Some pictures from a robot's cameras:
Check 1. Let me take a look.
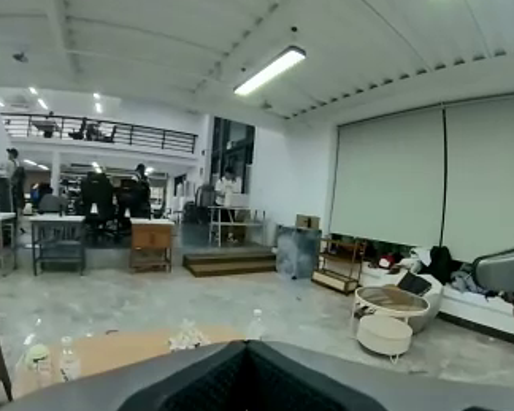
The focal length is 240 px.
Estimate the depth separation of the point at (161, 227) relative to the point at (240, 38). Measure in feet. Seen from the camera, the point at (161, 227) lies further off than the point at (240, 38) by about 3.0 feet.
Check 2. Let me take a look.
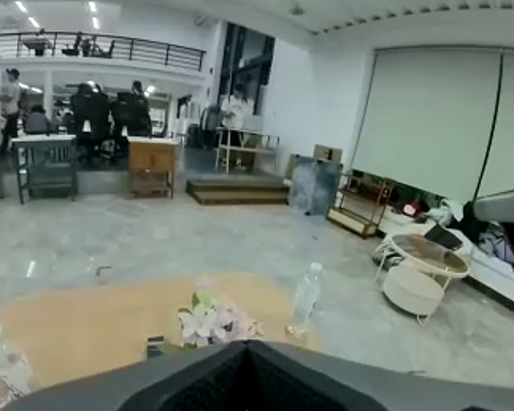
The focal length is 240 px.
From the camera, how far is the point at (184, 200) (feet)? The distance between the lens and the point at (184, 200) is 10.3 feet.
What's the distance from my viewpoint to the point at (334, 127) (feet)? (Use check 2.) Measured from the camera, the point at (334, 127) is 11.9 feet away.
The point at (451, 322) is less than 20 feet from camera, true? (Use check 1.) yes
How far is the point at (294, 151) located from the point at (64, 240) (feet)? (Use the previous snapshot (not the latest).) The Euclidean distance from the point at (294, 151) to the point at (64, 240) measures 13.7 feet.
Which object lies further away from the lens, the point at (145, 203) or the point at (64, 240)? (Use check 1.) Between the point at (145, 203) and the point at (64, 240), the object deeper in the scene is the point at (145, 203).
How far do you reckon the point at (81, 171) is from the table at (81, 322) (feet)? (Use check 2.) The distance from the point at (81, 171) to the table at (81, 322) is 9.8 feet.
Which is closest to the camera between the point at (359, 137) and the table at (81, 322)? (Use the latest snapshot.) Of the two, the point at (359, 137) and the table at (81, 322), the one nearest the camera is the table at (81, 322).
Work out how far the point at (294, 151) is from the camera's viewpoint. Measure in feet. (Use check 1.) The z-distance from the camera to the point at (294, 151) is 15.0 feet.
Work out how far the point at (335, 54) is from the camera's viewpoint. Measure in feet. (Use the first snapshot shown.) The camera depth at the point at (335, 54) is 8.2 feet.
